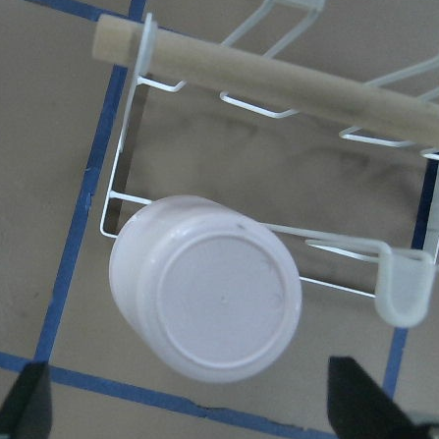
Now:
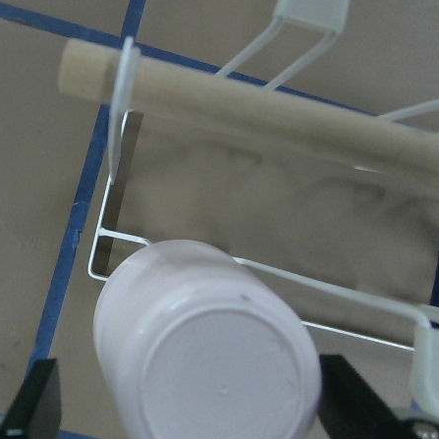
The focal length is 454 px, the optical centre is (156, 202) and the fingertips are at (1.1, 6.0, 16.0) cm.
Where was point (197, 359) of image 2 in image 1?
[202, 275]
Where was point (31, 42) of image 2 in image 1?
[47, 20]
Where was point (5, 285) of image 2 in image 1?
[25, 242]
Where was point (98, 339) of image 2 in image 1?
[115, 275]
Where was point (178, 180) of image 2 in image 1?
[180, 148]
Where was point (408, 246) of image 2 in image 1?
[389, 209]
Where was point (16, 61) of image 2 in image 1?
[32, 38]
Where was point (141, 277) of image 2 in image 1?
[153, 219]
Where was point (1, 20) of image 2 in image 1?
[18, 0]
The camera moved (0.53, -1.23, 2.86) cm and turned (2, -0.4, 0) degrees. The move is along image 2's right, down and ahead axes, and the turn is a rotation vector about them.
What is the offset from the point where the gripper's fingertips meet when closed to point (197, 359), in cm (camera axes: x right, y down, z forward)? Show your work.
In image 1: (202, 275)
Lens distortion: small
Corrected for the turn = (202, 275) rotated by (-2, 0.4, 0) degrees = (206, 291)
Disparity in y = 291 - 359 = -68 px
Pixels from centre = 291 - 202 = 89 px
Depth = (focal length * move down - pixels from centre * move ahead) / disparity = (454 * (-1.23) - 89 * 2.86) / (-68) = (-558.42 - 254.54) / (-68) = -812.96 / (-68) = 12.0 cm
Right of the camera = (x - centre x) * depth / focal length = (197 - 156) * 12.0 / 454 = 1.1 cm
Down from the camera = (y - centre y) * depth / focal length = (359 - 202) * 12.0 / 454 = 4.1 cm
From the fingertips = (right, down, depth) - fingertips = (1.1, 4.1, 12.0) - (1.1, 6.0, 16.0) = (0.0, -1.9, -4.0) cm
Between the fingers? no
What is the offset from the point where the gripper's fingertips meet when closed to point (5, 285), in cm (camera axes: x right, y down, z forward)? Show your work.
In image 1: (25, 242)
Lens distortion: small
Corrected for the turn = (25, 242) rotated by (-2, 0.4, 0) degrees = (28, 258)
Disparity in y = 258 - 285 = -27 px
Pixels from centre = 258 - 202 = 56 px
Depth = (focal length * move down - pixels from centre * move ahead) / disparity = (454 * (-1.23) - 56 * 2.86) / (-27) = (-558.42 - 160.16) / (-27) = -718.58 / (-27) = 26.6 cm
Right of the camera = (x - centre x) * depth / focal length = (5 - 156) * 26.6 / 454 = -8.8 cm
Down from the camera = (y - centre y) * depth / focal length = (285 - 202) * 26.6 / 454 = 4.9 cm
From the fingertips = (right, down, depth) - fingertips = (-8.8, 4.9, 26.6) - (1.1, 6.0, 16.0) = (-9.9, -1.1, 10.6) cm
Between the fingers? no
